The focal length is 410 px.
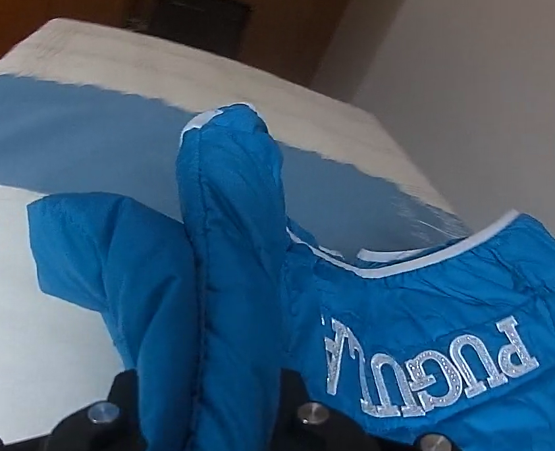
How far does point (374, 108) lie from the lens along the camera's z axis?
1997 millimetres

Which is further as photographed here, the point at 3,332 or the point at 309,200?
the point at 309,200

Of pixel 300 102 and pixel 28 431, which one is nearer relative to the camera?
pixel 28 431

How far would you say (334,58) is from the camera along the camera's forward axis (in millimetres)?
2428

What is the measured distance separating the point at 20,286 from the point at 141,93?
17.18 inches

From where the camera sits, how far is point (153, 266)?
0.365ft

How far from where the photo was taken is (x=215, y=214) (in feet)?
0.438

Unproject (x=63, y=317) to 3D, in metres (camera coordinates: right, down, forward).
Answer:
(-0.143, 0.062, 0.242)

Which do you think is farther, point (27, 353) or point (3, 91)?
point (3, 91)

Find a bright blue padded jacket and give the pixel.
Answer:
(469, 282)

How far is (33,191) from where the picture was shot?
1.033 feet

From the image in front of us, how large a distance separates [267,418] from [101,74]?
2.134 ft

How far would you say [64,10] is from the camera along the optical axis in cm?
144.5

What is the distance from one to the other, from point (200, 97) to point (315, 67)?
2137mm

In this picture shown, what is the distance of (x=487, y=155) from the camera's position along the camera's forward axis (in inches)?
52.68

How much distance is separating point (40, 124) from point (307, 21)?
7.726 ft

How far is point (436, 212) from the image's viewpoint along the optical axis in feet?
2.561

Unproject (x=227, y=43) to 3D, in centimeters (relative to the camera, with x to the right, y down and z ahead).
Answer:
(-19.2, -79.2, 162.7)

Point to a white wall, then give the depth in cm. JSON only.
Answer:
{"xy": [534, 72], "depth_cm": 116.5}
